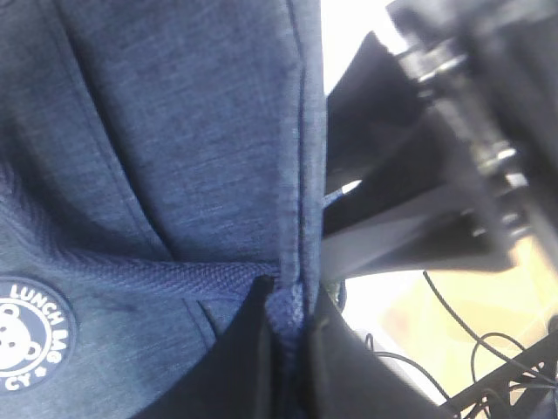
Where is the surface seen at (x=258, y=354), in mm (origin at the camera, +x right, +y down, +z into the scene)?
(-4, 29, 79)

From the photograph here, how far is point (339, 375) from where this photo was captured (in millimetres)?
73

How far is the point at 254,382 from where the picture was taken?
7.0 centimetres

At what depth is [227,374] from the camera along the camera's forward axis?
0.241 feet

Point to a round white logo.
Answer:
(26, 326)

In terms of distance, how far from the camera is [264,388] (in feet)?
0.232

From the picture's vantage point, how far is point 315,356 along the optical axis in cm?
7.8

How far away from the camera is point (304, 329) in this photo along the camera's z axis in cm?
8.9

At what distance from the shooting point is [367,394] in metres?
0.067

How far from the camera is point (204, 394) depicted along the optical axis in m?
0.067
